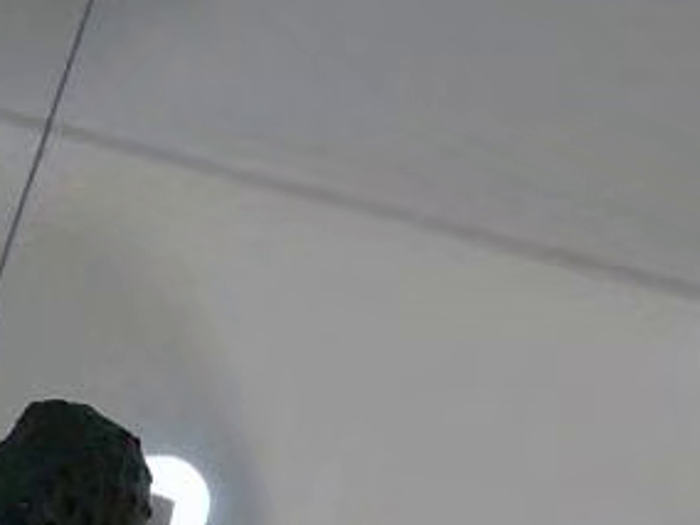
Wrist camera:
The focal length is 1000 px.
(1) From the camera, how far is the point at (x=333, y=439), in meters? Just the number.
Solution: 0.622
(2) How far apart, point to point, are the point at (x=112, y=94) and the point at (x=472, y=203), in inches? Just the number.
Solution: 10.0
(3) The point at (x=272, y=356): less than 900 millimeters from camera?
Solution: yes
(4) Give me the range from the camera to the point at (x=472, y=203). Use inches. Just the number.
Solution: 25.9
